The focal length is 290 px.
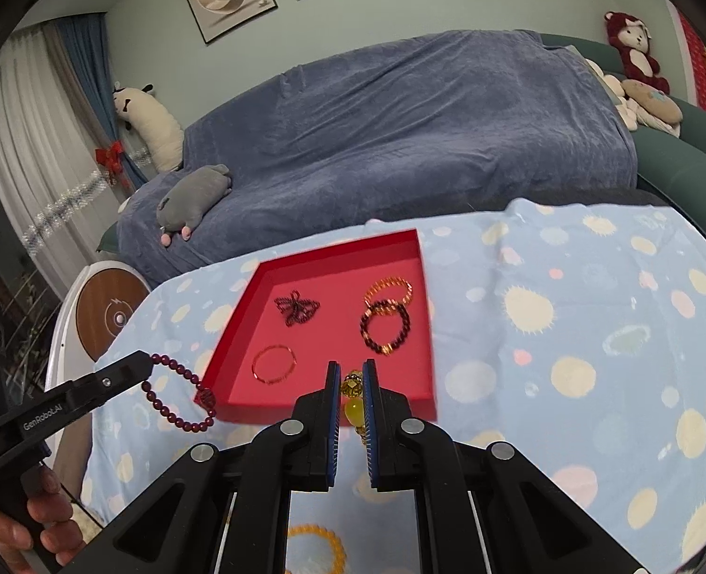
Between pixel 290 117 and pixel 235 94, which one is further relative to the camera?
pixel 235 94

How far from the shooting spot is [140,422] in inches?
12.15

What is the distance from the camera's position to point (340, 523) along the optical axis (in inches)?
6.74

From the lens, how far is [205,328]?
17.12 inches

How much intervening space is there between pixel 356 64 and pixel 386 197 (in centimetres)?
84.6

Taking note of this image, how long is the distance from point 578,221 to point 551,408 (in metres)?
0.313

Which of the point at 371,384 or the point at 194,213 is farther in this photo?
the point at 194,213

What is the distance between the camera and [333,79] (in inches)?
44.12

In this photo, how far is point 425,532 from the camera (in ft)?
0.133

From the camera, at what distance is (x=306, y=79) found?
3.836 feet

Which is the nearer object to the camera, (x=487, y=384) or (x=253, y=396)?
(x=487, y=384)

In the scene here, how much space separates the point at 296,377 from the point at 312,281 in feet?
0.540

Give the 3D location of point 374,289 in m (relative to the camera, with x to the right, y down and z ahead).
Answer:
(0.027, 0.003, 0.368)

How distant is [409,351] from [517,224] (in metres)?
0.249

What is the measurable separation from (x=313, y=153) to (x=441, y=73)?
27.36 inches

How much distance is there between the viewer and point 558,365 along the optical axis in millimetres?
211

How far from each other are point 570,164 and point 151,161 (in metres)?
2.286

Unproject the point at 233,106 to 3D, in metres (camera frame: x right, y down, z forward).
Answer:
(-0.653, -0.995, 1.277)

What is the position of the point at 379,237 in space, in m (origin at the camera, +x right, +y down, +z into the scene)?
(0.035, -0.065, 0.379)

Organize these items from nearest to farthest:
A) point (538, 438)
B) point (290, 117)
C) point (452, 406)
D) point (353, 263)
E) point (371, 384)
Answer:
point (371, 384) < point (538, 438) < point (452, 406) < point (353, 263) < point (290, 117)

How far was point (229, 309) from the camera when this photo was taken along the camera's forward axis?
0.454 meters

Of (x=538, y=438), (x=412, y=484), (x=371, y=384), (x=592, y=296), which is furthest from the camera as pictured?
(x=592, y=296)

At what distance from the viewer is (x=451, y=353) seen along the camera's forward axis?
0.871ft
